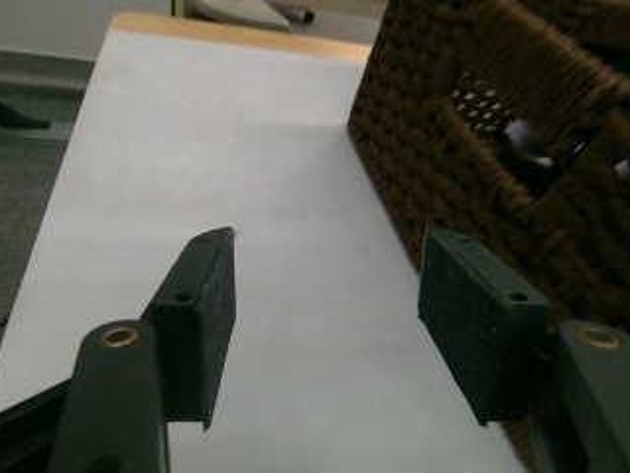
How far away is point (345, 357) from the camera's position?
0.615 ft

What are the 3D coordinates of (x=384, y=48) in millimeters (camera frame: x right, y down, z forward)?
(43, -116, 266)

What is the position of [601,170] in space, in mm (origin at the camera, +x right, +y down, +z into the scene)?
(90, -21, 141)

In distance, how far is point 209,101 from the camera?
305 mm

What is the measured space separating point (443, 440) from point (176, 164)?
197 millimetres

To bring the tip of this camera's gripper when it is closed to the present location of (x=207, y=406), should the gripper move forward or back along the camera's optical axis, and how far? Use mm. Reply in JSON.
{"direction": "back", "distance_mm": 38}

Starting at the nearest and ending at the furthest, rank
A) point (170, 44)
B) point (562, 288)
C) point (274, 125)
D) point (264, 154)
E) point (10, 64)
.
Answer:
point (562, 288) → point (264, 154) → point (274, 125) → point (170, 44) → point (10, 64)

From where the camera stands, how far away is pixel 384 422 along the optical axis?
0.17 meters

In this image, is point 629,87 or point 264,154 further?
point 264,154

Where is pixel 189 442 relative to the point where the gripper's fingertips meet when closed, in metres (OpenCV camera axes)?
(-0.045, 0.065, 0.034)

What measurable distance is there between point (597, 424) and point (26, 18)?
1.59 meters

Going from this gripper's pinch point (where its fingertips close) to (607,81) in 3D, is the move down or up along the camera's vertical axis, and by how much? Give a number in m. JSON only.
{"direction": "up", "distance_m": 0.056}

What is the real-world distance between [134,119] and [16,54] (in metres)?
1.36

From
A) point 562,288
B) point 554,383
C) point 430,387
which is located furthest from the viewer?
point 430,387

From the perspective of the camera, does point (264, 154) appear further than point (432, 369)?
Yes

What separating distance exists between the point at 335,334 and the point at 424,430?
52mm

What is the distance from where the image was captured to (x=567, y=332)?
69 mm

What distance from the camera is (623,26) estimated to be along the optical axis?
315mm

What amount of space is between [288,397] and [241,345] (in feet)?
0.10

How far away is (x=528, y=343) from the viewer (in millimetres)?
74

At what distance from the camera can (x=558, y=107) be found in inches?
6.07

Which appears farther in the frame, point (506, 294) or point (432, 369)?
point (432, 369)

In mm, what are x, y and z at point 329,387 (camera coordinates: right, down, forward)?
(6, 62, 176)

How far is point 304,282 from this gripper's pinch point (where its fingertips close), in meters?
0.10

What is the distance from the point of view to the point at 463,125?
0.670 feet

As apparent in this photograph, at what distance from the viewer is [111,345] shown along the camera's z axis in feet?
0.21
